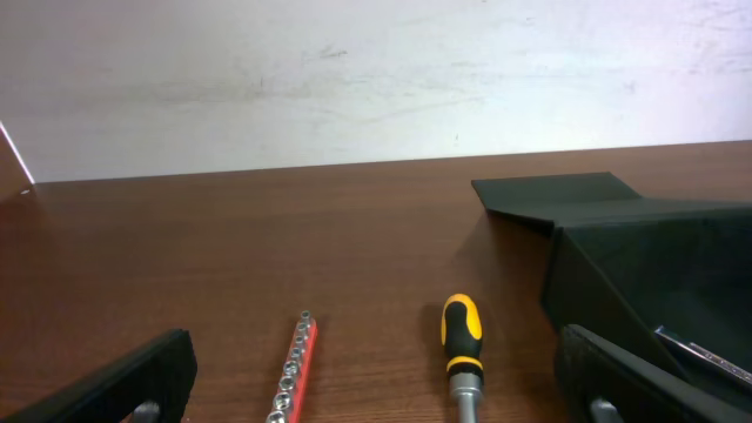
**Question:** Camera view: the screwdriver left or right of the gripper? Return JSON.
**Answer:** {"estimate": "right"}

**Question:** Which direction along each gripper axis, and how far, to get the fingertips on the socket strip? (Unit: centimeters) Roughly is fine. Return JSON. Positive means right and down and forward.
**Answer:** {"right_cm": -6, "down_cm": 14, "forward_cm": 12}

**Question:** With 8.9 centimetres more along my pointing direction, would I still be short of the screwdriver? Return JSON.
**Answer:** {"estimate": true}

